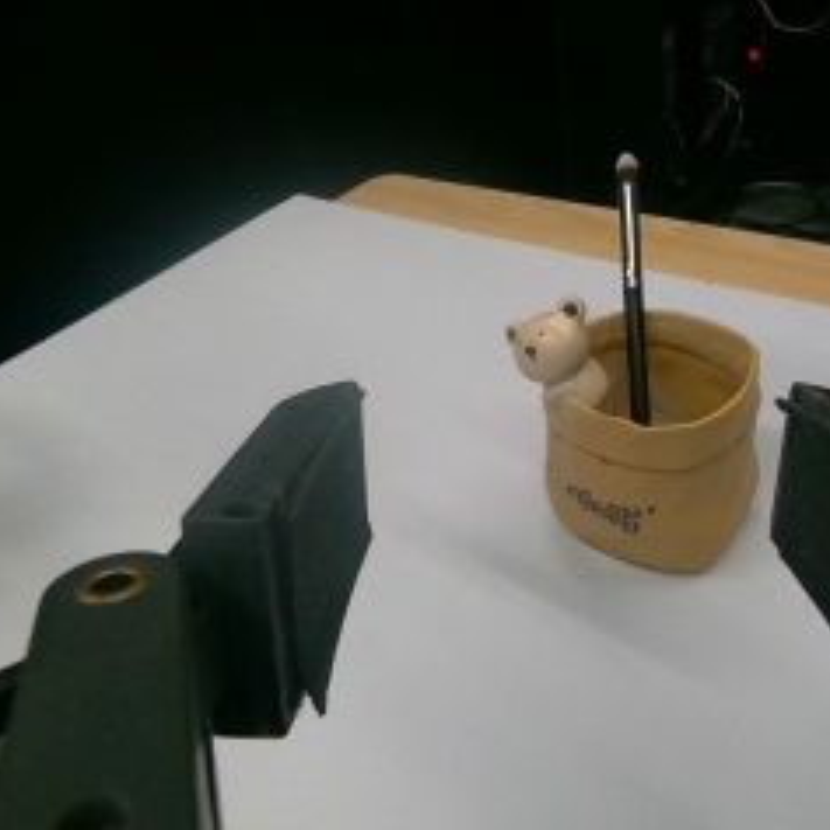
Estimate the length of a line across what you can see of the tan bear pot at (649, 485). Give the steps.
Actual size ≈ 9.8 cm
Edge pixels: (653, 313), (653, 565)
Size in pixels = 565 - 313 = 252 px
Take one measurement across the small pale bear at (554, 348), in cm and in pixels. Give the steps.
Actual size ≈ 3.0 cm
Edge pixels: (543, 312), (569, 396)
Size in pixels = √((569 - 543)² + (396 - 312)²) = 88 px
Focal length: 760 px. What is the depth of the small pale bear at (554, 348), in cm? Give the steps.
Distance from the camera = focal length · actual size / size in pixels = 760 · 3.0 / 88 = 25.9 cm
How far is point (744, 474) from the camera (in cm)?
28.0
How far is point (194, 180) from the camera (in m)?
0.835
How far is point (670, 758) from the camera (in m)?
0.242
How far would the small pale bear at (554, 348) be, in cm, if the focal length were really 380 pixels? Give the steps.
Distance from the camera = focal length · actual size / size in pixels = 380 · 3.0 / 88 = 13.0 cm
